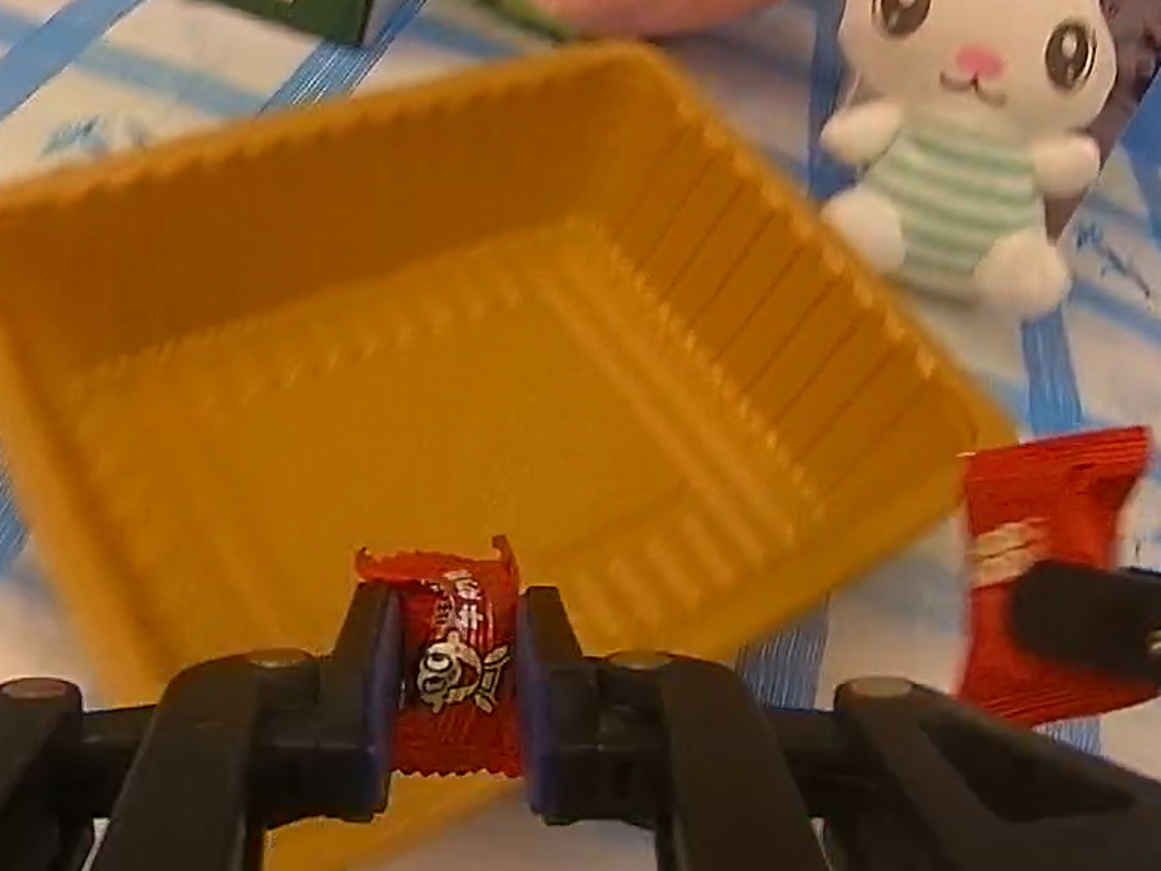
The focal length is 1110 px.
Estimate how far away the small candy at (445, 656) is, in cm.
14.6
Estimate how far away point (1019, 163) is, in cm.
41.9
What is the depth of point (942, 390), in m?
0.333
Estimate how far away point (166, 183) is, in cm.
32.6
